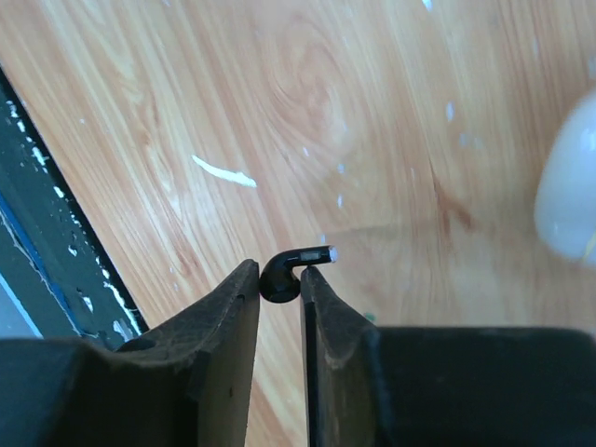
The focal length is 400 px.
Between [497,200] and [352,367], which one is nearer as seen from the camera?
[352,367]

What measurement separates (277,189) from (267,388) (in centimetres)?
13.2

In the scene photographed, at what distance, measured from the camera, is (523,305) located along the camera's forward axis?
154mm

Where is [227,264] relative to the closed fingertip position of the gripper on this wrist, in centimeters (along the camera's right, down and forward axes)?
(-3.0, 0.4, 5.9)

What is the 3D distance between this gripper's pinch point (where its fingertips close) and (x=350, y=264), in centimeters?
4.2

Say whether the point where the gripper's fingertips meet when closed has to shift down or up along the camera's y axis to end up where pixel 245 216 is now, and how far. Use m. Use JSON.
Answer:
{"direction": "up", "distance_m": 0.020}

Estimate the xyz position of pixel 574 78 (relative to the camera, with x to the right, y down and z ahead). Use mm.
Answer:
(82, -43, 117)

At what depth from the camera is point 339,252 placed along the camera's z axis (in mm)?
178

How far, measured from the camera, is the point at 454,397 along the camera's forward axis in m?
0.031

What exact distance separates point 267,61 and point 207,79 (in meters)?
0.030

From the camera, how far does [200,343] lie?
0.075 meters

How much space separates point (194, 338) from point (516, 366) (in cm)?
6.1

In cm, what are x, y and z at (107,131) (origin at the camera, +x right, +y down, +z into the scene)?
(-9.7, -4.7, 20.1)

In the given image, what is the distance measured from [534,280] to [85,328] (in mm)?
291

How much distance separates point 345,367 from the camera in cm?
4.4

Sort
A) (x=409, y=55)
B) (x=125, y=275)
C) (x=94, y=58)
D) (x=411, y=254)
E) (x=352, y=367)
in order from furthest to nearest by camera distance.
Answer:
(x=125, y=275) → (x=94, y=58) → (x=411, y=254) → (x=409, y=55) → (x=352, y=367)

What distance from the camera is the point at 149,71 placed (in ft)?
0.576

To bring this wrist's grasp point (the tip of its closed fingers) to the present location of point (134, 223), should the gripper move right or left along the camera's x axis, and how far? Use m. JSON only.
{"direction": "left", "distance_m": 0.085}

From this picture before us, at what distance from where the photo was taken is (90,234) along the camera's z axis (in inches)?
9.70

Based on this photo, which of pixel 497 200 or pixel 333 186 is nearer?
pixel 497 200

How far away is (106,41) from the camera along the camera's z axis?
0.178m

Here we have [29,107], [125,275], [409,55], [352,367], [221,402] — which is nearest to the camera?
[352,367]

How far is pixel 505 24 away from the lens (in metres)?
0.118

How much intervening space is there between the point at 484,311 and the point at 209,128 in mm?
140

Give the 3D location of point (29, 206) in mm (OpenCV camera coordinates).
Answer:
(-176, -11, 259)

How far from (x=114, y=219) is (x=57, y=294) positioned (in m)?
0.105

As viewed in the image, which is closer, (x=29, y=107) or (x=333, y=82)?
(x=333, y=82)
